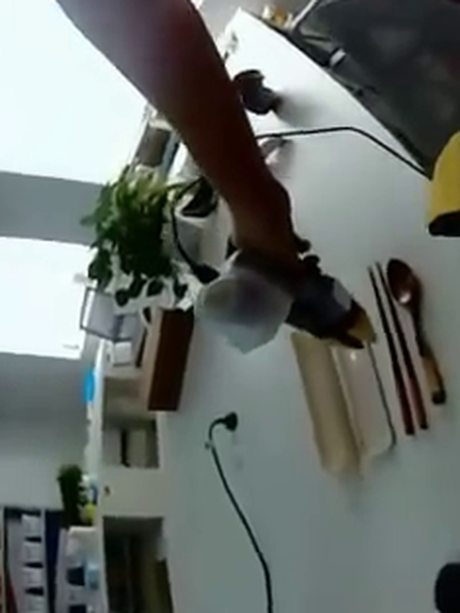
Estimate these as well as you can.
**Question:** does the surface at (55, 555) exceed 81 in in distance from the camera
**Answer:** Yes

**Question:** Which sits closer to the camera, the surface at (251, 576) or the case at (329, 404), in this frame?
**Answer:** The case at (329, 404)

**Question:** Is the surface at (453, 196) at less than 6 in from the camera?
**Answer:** Yes

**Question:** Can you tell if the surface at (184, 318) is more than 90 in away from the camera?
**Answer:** No

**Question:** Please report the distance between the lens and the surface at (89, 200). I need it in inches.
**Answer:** 116.0 in

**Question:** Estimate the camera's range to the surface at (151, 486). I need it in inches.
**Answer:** 115.9 in

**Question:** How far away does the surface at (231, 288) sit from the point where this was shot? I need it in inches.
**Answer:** 13.7 in

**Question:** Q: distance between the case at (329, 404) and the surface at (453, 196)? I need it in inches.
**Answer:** 19.4 in

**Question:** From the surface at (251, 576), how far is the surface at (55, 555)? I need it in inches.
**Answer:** 199.7 in

